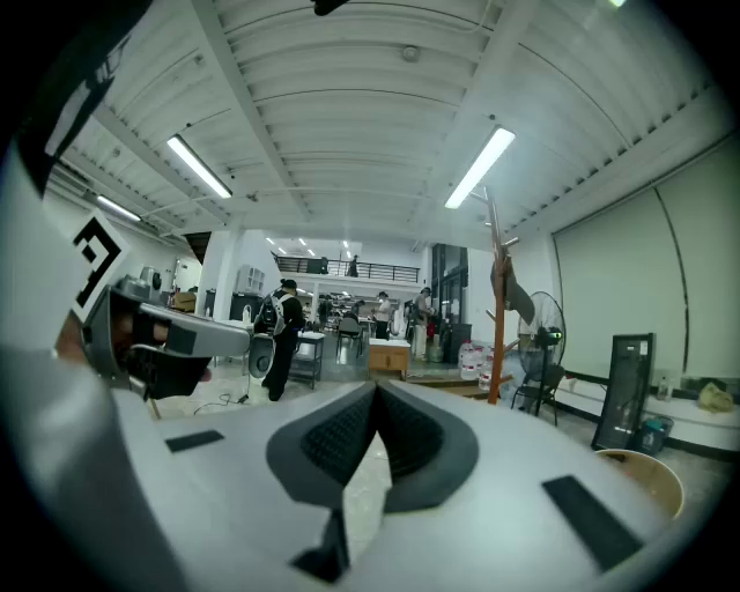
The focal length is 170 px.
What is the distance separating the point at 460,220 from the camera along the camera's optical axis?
276.6cm

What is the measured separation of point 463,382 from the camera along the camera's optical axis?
8.128ft

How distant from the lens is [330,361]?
2.899 meters

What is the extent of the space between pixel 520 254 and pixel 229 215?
574.8 centimetres

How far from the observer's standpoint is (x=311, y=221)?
2980 mm

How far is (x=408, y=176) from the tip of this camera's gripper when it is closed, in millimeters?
2426

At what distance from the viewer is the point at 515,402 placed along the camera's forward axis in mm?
1731

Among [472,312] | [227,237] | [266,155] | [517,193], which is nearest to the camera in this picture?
[266,155]

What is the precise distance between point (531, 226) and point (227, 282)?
5.557 meters

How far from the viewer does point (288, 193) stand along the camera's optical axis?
211.7cm

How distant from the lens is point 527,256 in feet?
7.906

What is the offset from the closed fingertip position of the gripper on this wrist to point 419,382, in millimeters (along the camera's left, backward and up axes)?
(-691, -2389, -1347)

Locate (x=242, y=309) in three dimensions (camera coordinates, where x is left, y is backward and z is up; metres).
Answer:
(2.634, -2.916, -0.322)

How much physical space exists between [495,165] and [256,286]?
5.952 m

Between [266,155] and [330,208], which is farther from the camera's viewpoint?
[330,208]

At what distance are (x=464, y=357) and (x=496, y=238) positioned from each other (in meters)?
2.701

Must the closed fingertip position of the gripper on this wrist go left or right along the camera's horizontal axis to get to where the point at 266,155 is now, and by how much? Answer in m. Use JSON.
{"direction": "left", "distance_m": 1.173}

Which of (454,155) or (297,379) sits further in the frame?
(297,379)

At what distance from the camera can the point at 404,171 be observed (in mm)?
1868

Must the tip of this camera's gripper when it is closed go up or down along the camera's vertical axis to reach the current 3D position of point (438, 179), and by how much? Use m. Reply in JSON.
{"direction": "up", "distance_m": 1.465}

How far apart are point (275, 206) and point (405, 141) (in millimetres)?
2383

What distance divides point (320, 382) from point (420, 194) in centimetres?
325.4

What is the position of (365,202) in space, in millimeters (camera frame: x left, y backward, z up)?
(155, -2609, 1460)

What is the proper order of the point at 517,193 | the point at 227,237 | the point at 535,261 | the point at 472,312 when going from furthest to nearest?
1. the point at 472,312
2. the point at 227,237
3. the point at 535,261
4. the point at 517,193

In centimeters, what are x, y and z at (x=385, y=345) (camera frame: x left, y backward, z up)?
(-14.9, -249.6, -77.3)

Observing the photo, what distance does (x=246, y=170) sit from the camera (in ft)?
5.612

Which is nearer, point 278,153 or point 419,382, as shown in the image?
point 278,153
